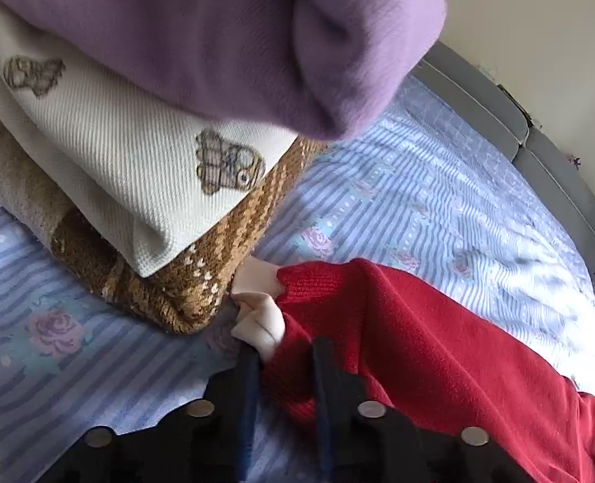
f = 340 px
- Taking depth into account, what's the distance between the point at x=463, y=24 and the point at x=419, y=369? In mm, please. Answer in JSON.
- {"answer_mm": 2180}
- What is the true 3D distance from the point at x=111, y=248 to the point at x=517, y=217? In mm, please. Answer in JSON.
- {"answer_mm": 834}
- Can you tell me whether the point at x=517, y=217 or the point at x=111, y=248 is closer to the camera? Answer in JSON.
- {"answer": "point at x=111, y=248"}
